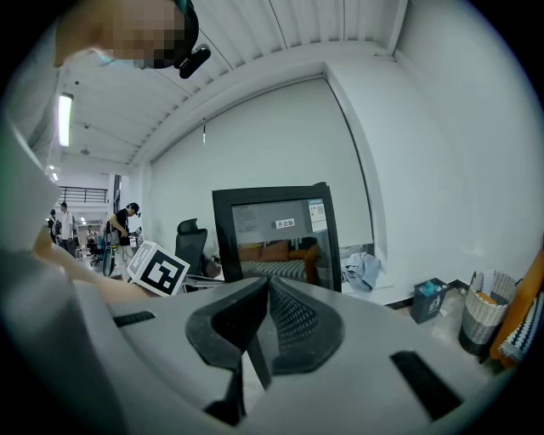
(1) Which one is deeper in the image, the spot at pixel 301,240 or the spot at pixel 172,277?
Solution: The spot at pixel 301,240.
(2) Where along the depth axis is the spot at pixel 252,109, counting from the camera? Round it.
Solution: 1.3 metres.
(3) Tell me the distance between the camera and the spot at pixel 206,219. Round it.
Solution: 1.5 metres.
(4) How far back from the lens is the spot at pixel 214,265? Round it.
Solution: 1.4 metres.
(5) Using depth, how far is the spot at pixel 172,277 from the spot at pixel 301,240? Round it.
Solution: 0.3 metres.
